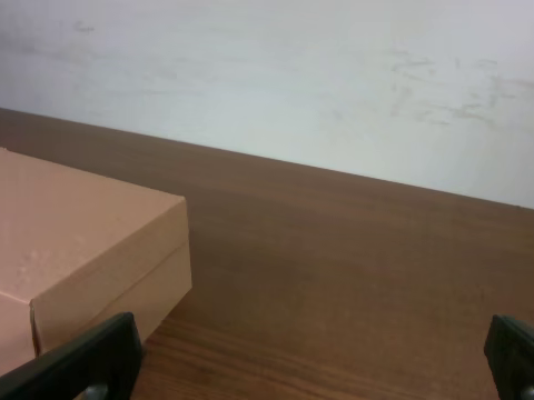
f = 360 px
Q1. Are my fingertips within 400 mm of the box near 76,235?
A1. Yep.

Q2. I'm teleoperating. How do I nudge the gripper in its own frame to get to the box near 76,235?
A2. Left 156 mm; down 46 mm; forward 128 mm.

